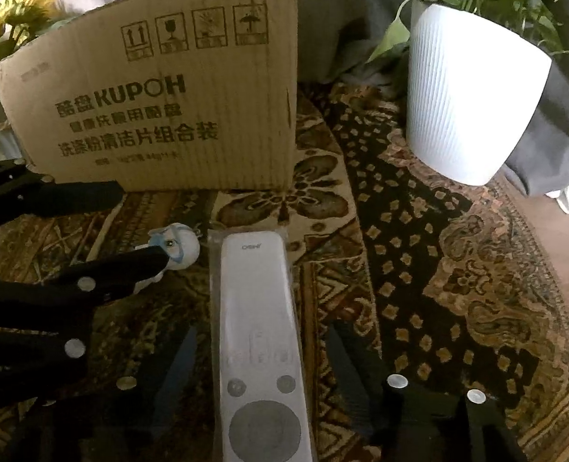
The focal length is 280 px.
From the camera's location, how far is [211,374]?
0.390 ft

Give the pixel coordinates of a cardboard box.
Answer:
(164, 111)

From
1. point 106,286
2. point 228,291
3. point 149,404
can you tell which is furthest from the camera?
point 228,291

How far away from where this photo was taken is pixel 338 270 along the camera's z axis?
162 millimetres

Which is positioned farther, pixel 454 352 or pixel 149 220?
pixel 149 220

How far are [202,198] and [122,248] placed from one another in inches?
2.74

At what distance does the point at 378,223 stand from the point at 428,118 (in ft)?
0.390

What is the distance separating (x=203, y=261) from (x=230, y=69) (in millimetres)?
113

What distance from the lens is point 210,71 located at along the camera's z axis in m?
0.136

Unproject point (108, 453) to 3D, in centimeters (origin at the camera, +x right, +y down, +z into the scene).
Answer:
(-3.9, 5.0, 4.0)

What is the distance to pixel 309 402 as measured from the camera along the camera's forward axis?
0.111 meters

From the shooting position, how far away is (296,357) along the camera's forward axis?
11.6 centimetres

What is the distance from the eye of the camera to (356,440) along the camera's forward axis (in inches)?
3.86

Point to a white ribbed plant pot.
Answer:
(473, 97)

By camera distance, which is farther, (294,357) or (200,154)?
(200,154)

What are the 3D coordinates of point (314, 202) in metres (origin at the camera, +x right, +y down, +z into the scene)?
(0.022, -0.020, 0.201)

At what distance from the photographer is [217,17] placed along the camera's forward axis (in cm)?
11.3

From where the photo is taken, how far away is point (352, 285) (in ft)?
0.507

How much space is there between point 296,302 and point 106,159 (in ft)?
0.558

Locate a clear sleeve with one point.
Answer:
(260, 351)
